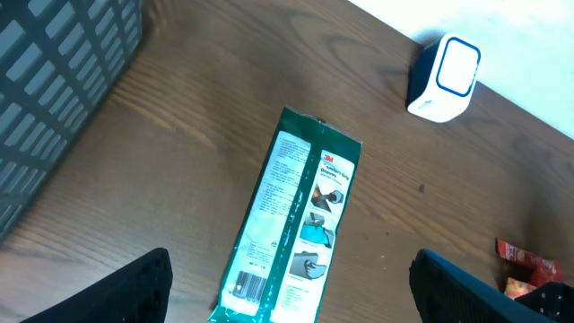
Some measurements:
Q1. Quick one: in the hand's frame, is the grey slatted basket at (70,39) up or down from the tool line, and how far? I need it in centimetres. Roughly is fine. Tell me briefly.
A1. Shift 6 centimetres up.

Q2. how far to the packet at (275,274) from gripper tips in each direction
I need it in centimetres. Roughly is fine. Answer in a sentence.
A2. Move 2 centimetres to the left, 22 centimetres down and 20 centimetres forward.

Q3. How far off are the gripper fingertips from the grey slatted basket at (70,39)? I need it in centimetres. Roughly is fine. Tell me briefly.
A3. About 23 centimetres.

